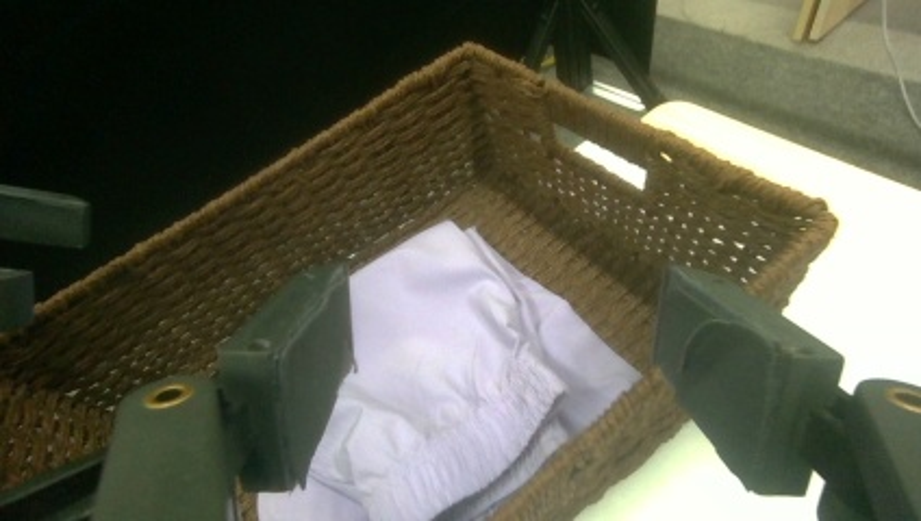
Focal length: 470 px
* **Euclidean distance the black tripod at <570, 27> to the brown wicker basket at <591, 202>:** 116 centimeters
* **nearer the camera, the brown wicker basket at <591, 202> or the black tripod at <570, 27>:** the brown wicker basket
